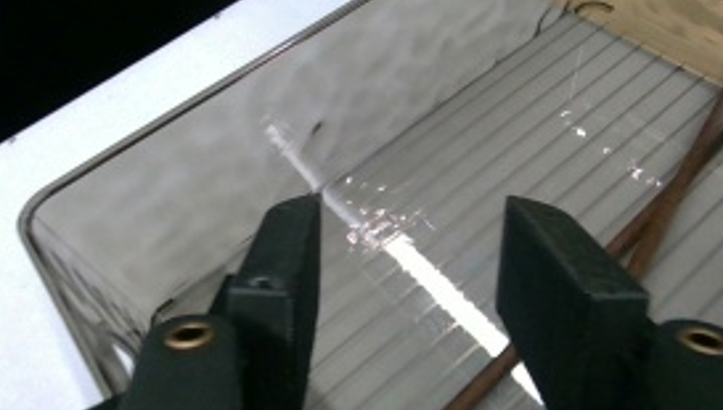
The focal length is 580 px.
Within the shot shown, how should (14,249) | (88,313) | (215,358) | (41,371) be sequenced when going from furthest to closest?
(14,249), (41,371), (88,313), (215,358)

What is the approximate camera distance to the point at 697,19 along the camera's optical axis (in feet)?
0.807

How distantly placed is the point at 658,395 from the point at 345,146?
0.183 m

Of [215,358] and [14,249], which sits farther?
[14,249]

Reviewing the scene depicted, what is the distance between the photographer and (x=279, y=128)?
0.206m

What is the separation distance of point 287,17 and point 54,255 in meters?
0.197

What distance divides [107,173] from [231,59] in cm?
14.6

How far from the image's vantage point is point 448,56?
243mm

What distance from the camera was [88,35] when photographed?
0.407m

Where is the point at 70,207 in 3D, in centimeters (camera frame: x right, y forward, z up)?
(-8.5, 16.7, -0.1)

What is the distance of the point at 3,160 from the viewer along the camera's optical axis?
0.281 m

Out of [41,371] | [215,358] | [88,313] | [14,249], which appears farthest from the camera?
[14,249]

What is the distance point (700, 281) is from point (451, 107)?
4.70 inches

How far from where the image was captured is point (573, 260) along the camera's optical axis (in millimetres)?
81

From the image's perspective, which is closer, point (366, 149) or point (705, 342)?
point (705, 342)

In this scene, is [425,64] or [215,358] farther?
[425,64]

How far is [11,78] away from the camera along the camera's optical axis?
1.266ft

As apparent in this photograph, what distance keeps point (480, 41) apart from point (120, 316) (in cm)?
18.1

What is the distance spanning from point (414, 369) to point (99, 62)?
348mm

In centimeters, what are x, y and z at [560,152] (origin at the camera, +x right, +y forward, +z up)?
(8.1, 23.5, 2.2)

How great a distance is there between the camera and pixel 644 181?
22.1cm

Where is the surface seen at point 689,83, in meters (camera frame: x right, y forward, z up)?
(0.139, 0.245, 0.052)

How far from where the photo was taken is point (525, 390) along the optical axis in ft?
0.604
